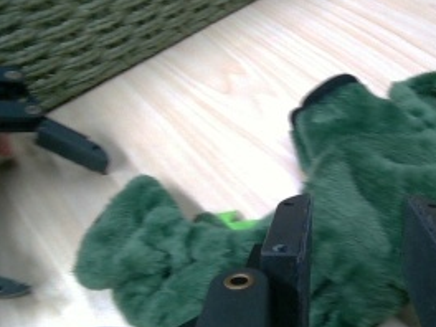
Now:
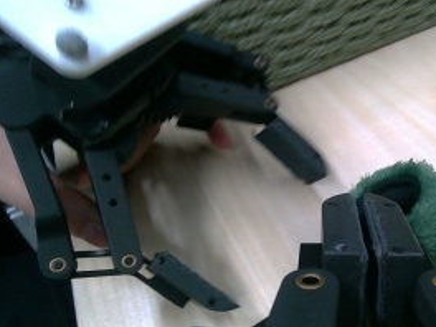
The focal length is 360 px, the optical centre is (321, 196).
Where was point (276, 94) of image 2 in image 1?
[81, 98]
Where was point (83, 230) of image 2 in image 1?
out of view
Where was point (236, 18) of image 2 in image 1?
[3, 33]
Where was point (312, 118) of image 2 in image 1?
[115, 114]
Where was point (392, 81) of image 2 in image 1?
[188, 70]
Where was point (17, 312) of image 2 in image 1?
out of view
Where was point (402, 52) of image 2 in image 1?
[200, 41]
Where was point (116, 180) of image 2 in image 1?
moved
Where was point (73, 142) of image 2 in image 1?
out of view
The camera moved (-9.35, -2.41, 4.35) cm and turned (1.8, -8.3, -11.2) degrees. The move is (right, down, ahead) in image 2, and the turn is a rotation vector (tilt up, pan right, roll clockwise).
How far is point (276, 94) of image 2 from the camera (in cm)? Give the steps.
Match in image 1: (81, 98)
Lens distortion: small
Corrected for the turn = (81, 98) rotated by (-1.8, 8.3, 11.2) degrees = (171, 81)
Shift in x = 171 - 276 = -105 px
Pixels from centre = 171 - 321 = -150 px
Depth = (focal length × move right - pixels from centre × move ahead) / shift = (360 × (-9.35) - (-150) × 4.35) / (-105) = (-3366 - (-652.5)) / (-105) = -2713.5 / (-105) = 25.8 cm
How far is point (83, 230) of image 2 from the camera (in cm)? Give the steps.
Match in image 1: out of view, so can't triangulate
Depth ≈ 14.7 cm
